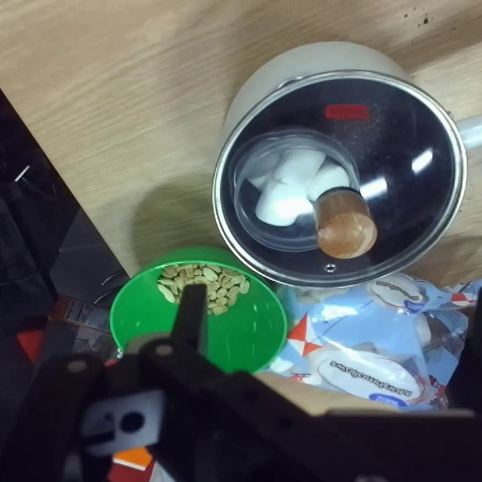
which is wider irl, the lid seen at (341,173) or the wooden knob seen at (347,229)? lid
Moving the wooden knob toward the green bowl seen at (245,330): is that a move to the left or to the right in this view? left
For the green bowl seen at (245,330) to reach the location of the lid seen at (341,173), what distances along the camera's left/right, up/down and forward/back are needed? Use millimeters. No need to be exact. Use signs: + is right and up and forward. 67, 131, -135
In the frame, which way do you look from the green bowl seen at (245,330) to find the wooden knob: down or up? up
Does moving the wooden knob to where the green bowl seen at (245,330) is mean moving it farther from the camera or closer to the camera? farther
